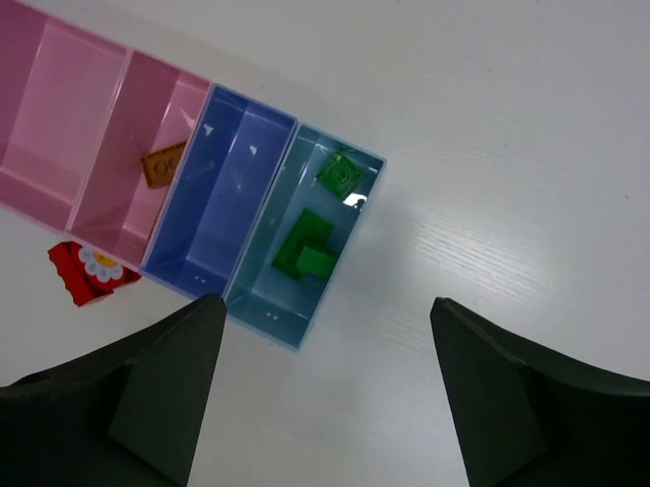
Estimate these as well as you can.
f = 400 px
Right now, the light blue bin at (267,299) is 251mm from the gripper tips.
